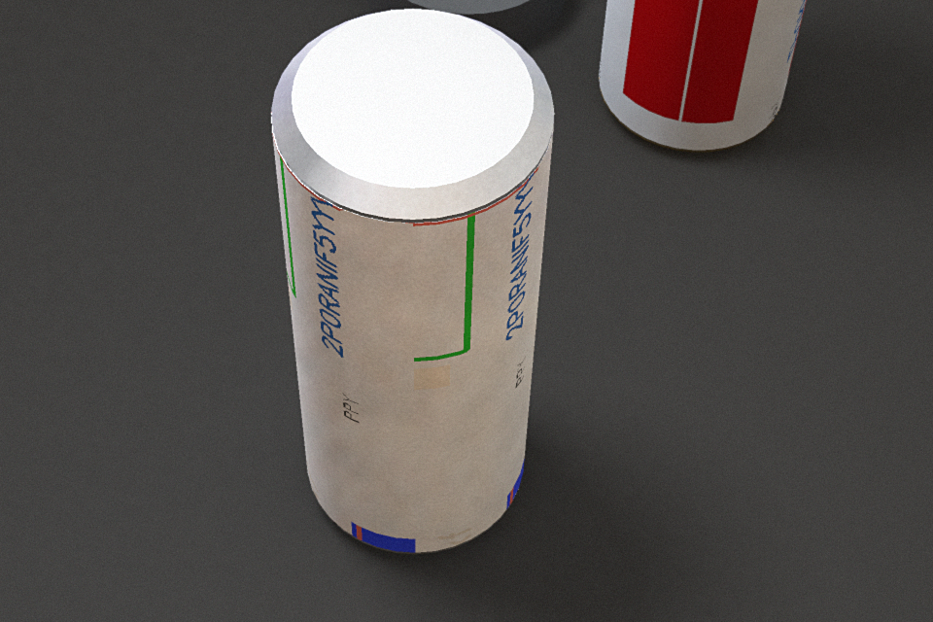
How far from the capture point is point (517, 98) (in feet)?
1.079

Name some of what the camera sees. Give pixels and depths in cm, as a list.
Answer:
- can (413, 268): 32.8 cm

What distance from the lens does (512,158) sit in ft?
1.055

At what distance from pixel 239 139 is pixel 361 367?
15.8cm

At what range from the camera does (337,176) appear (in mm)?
318

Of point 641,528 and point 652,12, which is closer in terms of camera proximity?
point 641,528

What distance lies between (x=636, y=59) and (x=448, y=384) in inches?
5.90

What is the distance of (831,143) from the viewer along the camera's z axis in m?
0.503

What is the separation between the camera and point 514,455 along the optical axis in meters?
0.408

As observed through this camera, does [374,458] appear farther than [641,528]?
No

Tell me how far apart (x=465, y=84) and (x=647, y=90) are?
16.0 centimetres

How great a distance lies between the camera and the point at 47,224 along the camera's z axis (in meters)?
0.480

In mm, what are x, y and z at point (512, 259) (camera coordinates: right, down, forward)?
(9, -10, 340)

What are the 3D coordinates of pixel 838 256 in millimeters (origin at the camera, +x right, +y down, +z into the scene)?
(101, -15, 479)

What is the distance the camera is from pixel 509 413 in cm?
38.8

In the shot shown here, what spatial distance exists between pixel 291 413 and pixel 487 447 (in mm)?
74

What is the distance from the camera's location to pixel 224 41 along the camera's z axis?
1.711ft

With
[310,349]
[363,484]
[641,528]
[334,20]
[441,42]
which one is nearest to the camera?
[441,42]
